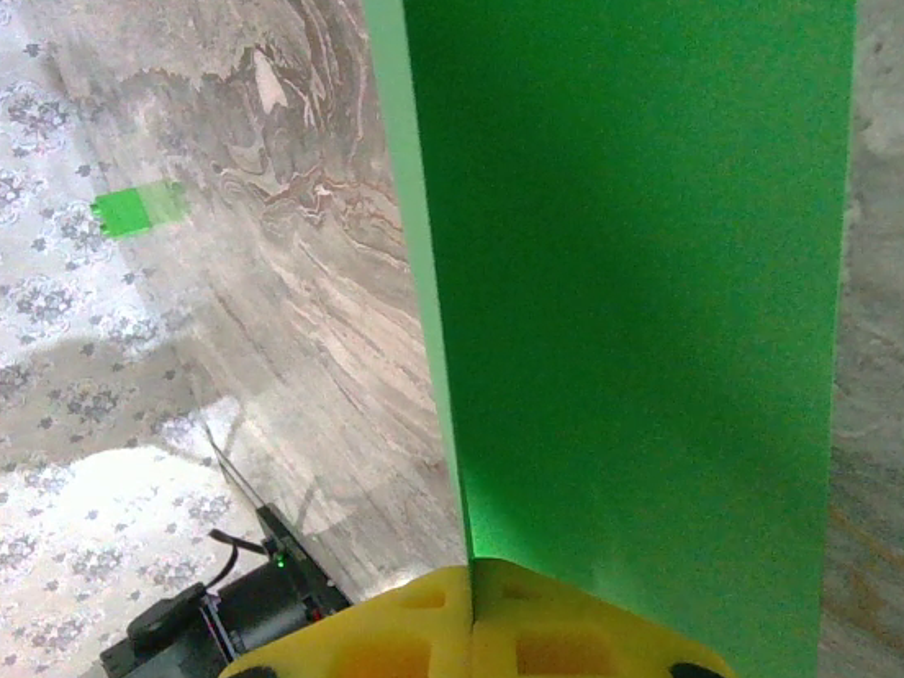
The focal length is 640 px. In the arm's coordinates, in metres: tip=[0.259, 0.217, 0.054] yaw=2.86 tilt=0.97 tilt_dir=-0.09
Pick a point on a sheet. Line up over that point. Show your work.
Sheet: pixel (629, 254)
Where the gripper would land: (597, 516)
Offset right in the image ≈ -0.005 m, ignoring height (the point only appears right of the landing spot because of the viewpoint)
Offset up in the image ≈ 0.043 m
Image right, in the arm's axes = (cos(yaw), sin(yaw)) = (cos(2.86), sin(2.86)) = (-0.961, 0.278)
Image up, in the arm's axes = (-sin(yaw), cos(yaw)) = (-0.278, -0.961)
Move = offset right * image right + offset up * image up = -0.005 * (-0.961, 0.278) + 0.043 * (-0.278, -0.961) = (-0.007, -0.043) m
Target = tip + move = (0.259, 0.217) + (-0.007, -0.043) = (0.252, 0.174) m
Distance to move = sqrt((-0.007)^2 + (-0.043)^2) = 0.044 m
Lined up before the move (within 0.02 m)? 0.044 >= 0.02, so no
